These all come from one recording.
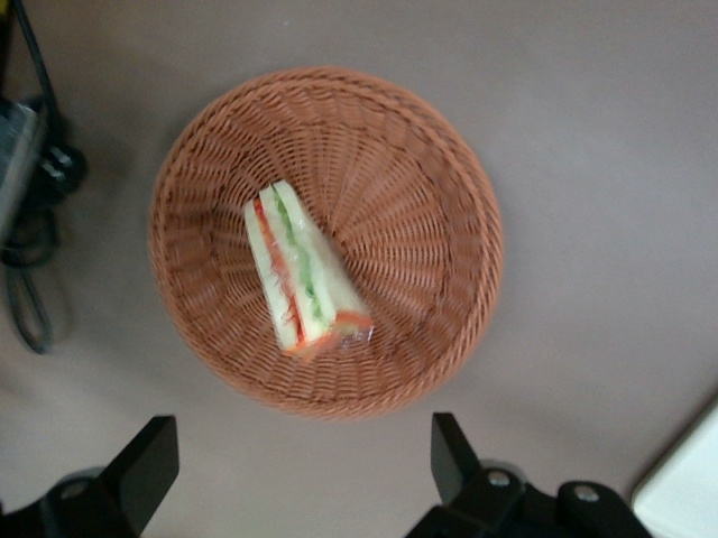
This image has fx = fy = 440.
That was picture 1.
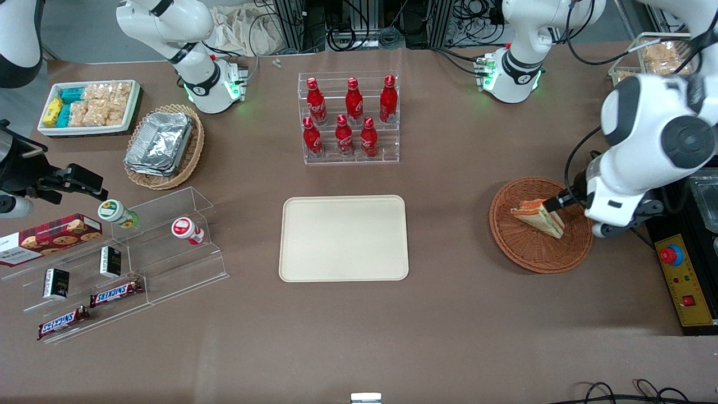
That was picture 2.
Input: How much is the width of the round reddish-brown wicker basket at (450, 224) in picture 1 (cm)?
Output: roughly 29.0 cm
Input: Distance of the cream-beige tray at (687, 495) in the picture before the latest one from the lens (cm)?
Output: Maybe 42.8 cm.
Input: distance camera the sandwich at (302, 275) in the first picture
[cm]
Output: The camera is 31.3 cm from the sandwich at (302, 275) in the first picture.
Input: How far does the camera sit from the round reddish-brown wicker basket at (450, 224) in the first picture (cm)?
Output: It's about 37.1 cm away.
